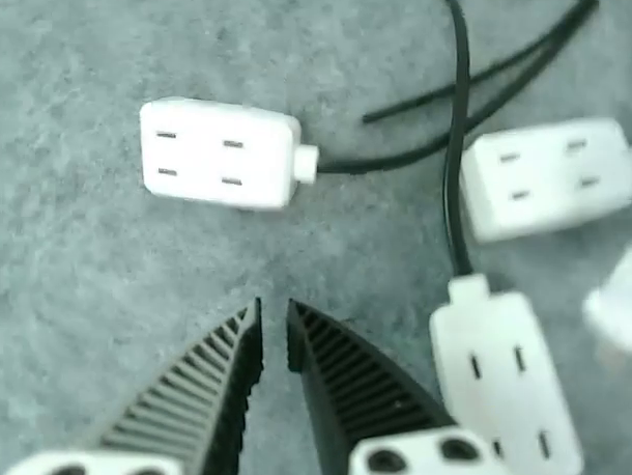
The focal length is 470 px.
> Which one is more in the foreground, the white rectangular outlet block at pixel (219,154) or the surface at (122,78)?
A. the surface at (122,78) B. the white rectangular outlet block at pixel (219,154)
B
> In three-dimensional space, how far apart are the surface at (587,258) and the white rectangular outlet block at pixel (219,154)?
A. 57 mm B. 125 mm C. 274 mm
B
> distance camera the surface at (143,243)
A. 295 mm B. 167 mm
B
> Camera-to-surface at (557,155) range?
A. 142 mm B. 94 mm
A
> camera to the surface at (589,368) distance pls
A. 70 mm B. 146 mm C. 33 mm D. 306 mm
B
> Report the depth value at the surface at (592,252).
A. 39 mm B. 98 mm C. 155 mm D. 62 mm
C
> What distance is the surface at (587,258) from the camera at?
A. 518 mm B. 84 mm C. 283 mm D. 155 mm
D
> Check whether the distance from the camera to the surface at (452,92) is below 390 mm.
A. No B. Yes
B
